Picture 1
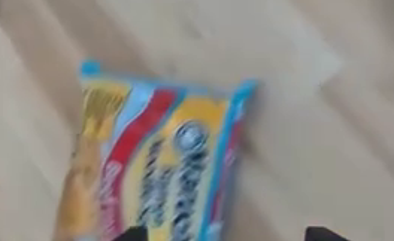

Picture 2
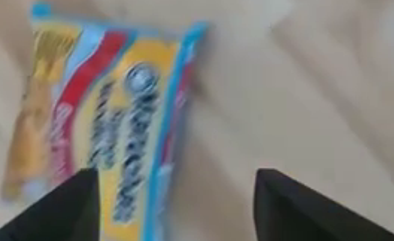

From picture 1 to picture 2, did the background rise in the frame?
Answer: yes
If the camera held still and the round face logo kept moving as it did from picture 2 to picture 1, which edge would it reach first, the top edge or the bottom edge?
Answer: the bottom edge
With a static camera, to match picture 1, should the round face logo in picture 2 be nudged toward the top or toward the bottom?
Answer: toward the bottom
